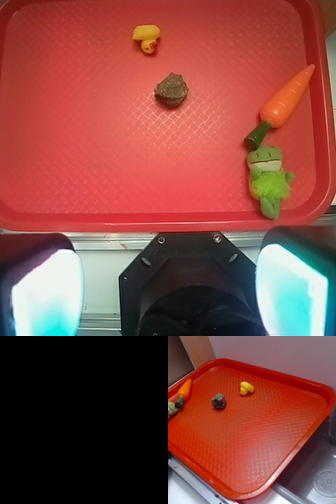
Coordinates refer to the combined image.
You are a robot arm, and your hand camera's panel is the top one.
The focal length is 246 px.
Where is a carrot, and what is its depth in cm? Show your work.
Pixel: (283, 105)
Edge pixels: (272, 97), (290, 114)
Size in the image = sqrt((290 - 272)^2 + (114 - 97)^2) = 25 px
True size ≈ 2.9 cm
Distance from the camera = focal length * true size / size in the image = 246 * 2.9 / 25 = 28.5 cm
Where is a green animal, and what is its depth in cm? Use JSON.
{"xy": [269, 179], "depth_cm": 24.5}
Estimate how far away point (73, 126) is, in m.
0.298
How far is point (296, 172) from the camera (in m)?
0.285
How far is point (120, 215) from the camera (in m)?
0.285
